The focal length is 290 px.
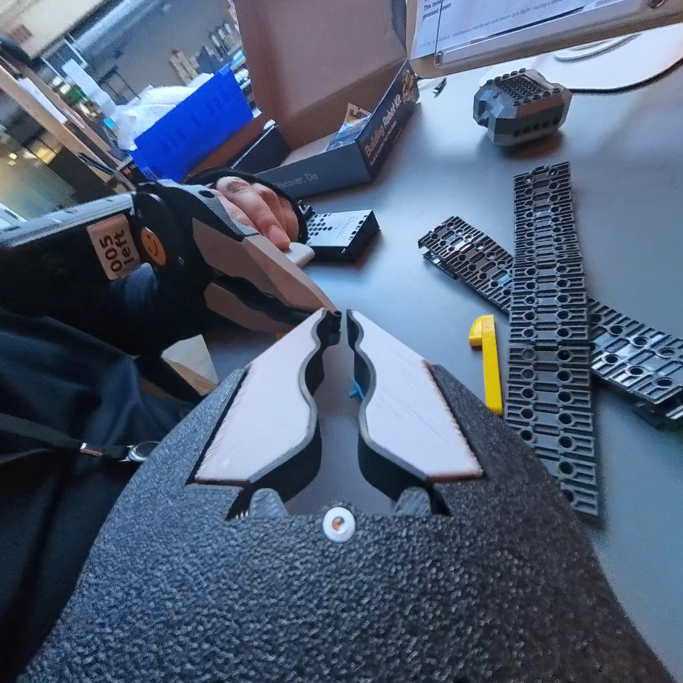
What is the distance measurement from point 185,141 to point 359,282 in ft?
2.14

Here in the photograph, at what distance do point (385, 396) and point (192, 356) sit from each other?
1.90 meters

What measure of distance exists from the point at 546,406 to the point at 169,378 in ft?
1.72

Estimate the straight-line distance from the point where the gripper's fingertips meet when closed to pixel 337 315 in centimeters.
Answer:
0.7

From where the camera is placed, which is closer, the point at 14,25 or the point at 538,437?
the point at 538,437

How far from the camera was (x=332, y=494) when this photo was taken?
18.7 cm

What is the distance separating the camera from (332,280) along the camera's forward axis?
0.32m

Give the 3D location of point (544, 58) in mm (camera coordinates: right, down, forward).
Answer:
(253, -354, 358)

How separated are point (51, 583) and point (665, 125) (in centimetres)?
56.0

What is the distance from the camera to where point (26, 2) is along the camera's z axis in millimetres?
3896

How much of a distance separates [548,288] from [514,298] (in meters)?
0.02

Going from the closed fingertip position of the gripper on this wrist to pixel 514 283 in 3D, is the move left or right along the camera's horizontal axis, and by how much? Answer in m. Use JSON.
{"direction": "right", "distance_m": 0.116}

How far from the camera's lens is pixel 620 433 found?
139mm

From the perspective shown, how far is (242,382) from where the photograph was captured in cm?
9.0

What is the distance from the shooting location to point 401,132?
1.455 ft

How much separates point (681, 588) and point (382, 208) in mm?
361

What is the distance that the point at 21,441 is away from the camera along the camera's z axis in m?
0.22

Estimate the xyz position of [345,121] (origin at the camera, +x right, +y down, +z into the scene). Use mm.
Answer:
(9, -421, 550)

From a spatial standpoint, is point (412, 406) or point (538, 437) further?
point (538, 437)

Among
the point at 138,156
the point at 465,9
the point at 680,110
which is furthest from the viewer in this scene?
the point at 138,156

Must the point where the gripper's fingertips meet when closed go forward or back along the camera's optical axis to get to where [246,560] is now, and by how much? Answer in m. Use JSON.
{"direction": "back", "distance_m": 0.106}

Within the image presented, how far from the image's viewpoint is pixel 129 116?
2.107 feet

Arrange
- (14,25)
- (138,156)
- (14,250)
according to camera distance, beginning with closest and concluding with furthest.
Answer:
(14,250) → (138,156) → (14,25)

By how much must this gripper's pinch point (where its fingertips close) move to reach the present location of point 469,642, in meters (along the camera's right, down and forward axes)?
(0.018, 0.055, -0.114)

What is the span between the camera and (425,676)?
0.04m

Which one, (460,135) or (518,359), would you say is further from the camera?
(460,135)

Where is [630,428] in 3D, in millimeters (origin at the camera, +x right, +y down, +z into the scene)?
(139, 42, 138)
